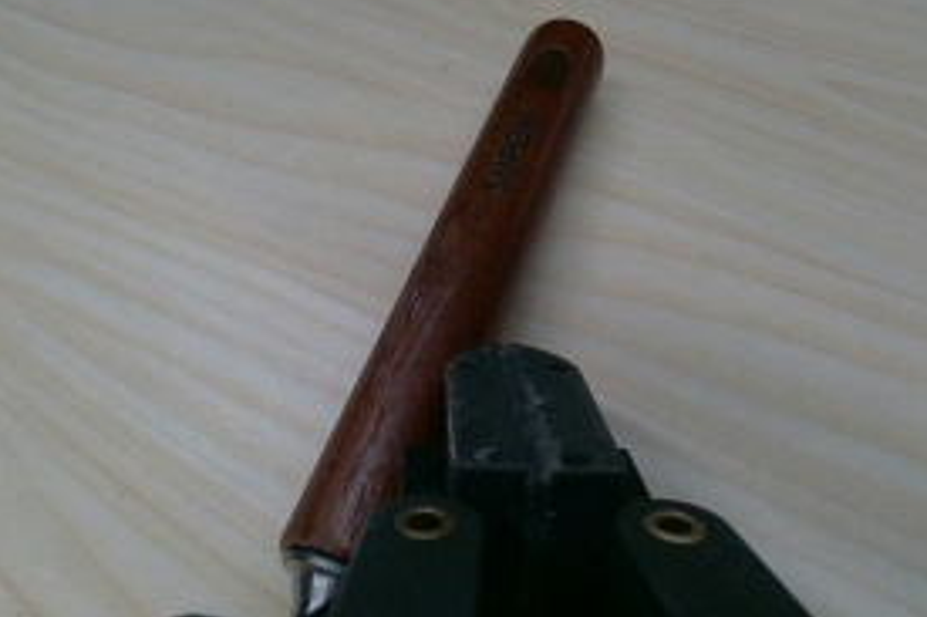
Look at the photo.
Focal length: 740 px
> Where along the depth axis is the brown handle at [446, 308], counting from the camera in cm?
about 10cm
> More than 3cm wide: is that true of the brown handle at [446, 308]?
no
